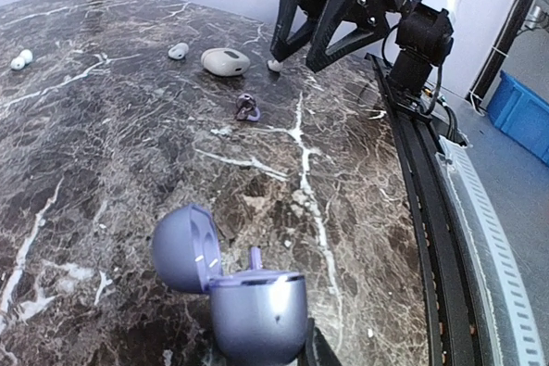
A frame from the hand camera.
The side-to-side move that centers the gripper on the cream case @ <225, 62> is 35 mm left.
The range from the camera to the cream case @ <225, 62> is 327 mm.
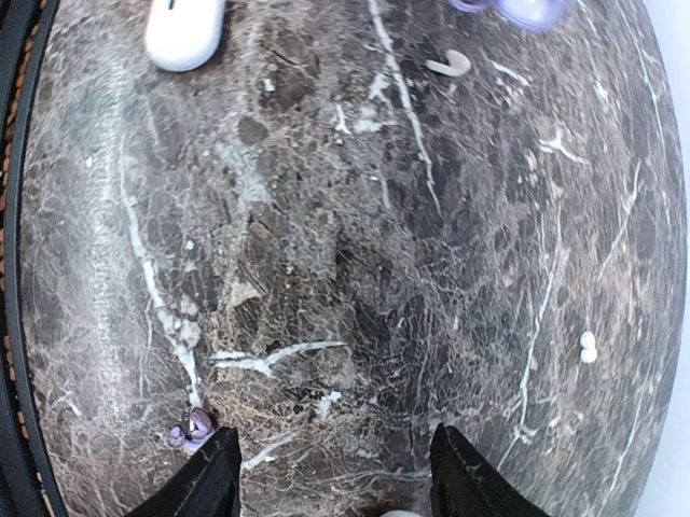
The side-to-side move that centers the gripper on the white earbud is 217 mm right.
The range from the camera to the white earbud is 262 mm.
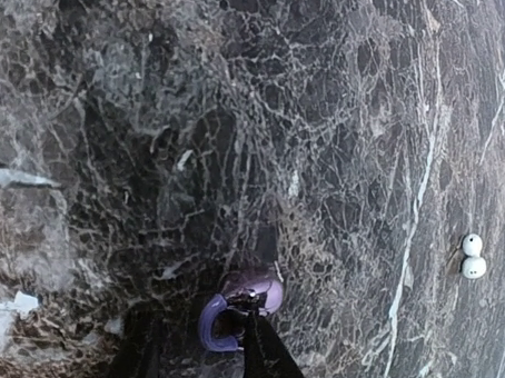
The side-to-side move that centers the gripper on the small lavender earbud @ <239, 300> is 11 mm right.
The range from the camera to the small lavender earbud @ <239, 300> is 103 mm.
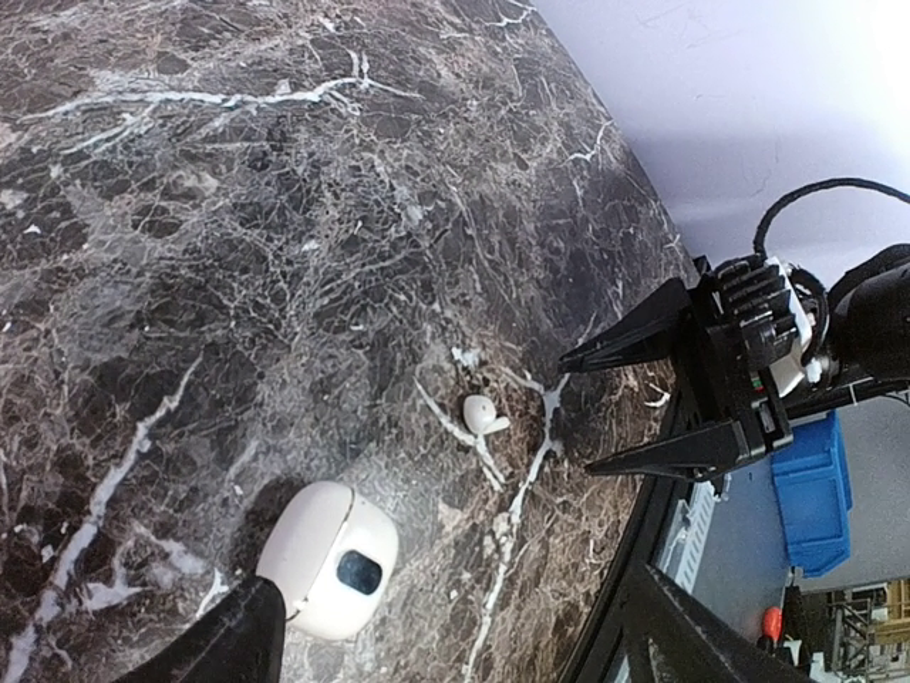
The side-to-side move that centers the gripper on the white case @ <330, 558> is 39 mm left.
The range from the camera to the white case @ <330, 558> is 143 mm.
